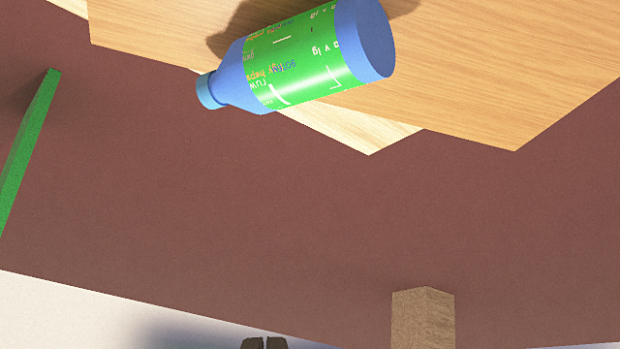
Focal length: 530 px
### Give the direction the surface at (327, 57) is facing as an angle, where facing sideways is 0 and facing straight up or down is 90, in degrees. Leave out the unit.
54

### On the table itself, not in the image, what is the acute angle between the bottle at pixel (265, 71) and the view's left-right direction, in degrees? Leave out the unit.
33

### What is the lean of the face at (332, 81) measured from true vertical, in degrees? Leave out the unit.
90

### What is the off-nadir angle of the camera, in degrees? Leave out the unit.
64

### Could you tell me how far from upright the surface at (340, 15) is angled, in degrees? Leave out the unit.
9

